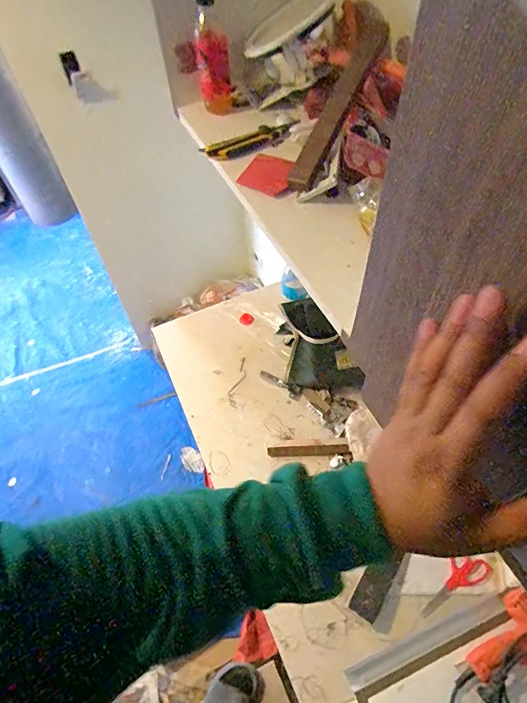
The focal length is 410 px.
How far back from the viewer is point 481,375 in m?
0.213

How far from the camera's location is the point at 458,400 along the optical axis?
224 millimetres

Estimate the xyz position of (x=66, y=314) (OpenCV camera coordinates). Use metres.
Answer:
(-1.227, -0.230, 2.572)

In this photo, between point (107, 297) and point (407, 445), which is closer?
point (407, 445)

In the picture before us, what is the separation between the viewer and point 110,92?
1.402 metres

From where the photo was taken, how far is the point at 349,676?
30.05 inches

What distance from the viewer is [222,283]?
2147mm

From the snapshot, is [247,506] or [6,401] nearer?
[247,506]

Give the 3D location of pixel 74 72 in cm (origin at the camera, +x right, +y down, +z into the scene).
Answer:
(-55.2, -81.3, 120.3)

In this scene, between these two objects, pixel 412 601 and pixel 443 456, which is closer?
pixel 443 456

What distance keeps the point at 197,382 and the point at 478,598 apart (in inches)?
32.66

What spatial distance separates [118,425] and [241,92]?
178.0 cm

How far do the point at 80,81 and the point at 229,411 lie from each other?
3.689 feet

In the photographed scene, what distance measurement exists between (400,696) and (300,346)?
72.9 centimetres

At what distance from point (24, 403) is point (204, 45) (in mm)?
2124

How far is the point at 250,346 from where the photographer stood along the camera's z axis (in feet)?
3.955

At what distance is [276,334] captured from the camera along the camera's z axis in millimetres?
1204

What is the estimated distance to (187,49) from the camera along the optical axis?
739 millimetres

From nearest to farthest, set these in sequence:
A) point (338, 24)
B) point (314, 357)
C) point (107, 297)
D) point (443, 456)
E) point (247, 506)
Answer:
point (443, 456) → point (247, 506) → point (338, 24) → point (314, 357) → point (107, 297)

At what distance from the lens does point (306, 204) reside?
0.640 metres

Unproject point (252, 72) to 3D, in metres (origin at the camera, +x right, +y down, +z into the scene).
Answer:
(-0.020, -0.533, 0.788)

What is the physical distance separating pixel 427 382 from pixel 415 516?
0.078 m

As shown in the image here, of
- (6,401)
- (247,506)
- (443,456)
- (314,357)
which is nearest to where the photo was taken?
(443,456)
